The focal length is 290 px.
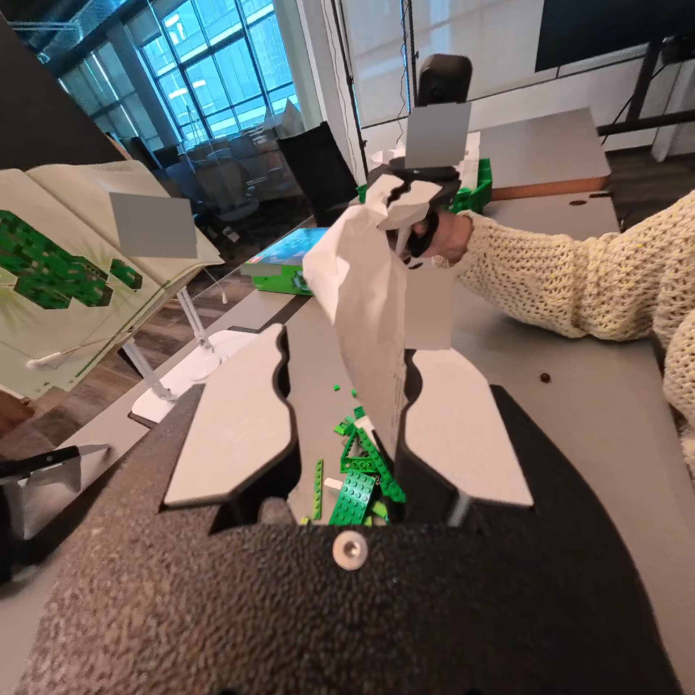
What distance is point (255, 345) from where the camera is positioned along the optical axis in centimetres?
10.9

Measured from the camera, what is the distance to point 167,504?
0.060 m

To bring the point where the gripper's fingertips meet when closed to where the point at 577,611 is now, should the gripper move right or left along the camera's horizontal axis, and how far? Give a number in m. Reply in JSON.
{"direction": "right", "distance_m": 0.034}

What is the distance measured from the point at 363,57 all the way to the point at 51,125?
4577 mm

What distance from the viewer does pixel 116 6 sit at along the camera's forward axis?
11.804 ft

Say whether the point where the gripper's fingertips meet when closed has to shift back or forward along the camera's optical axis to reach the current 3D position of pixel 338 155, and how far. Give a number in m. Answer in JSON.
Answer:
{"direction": "forward", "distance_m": 1.511}

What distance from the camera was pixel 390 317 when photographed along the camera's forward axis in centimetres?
17.4

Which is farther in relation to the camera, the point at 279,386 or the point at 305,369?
the point at 305,369

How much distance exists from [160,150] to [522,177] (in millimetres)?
5690

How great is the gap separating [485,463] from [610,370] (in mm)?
398

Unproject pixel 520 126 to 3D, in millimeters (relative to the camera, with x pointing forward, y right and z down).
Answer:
(1465, 869, -1110)

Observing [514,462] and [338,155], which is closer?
[514,462]

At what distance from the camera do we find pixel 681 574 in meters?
0.210

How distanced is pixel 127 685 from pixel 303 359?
0.468 m

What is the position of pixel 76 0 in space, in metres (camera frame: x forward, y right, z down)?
(3.427, -3.180, -4.077)

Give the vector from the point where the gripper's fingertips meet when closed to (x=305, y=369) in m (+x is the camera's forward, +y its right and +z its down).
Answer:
(0.336, -0.069, 0.046)

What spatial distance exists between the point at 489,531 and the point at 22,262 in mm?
434

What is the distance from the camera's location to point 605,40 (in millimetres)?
1865

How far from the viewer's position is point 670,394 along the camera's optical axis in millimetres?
283

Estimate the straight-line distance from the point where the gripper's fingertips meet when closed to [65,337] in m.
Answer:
0.335

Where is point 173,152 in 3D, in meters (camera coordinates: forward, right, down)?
(4.511, -2.691, -3.021)

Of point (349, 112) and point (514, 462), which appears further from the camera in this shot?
point (349, 112)

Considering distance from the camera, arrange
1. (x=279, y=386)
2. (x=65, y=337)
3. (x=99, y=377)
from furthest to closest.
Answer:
(x=99, y=377) → (x=65, y=337) → (x=279, y=386)

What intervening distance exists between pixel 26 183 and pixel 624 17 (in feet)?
10.040

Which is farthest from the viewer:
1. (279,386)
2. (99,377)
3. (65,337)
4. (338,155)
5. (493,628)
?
(99,377)

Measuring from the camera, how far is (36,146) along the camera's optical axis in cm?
35.0

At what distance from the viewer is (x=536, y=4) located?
2741mm
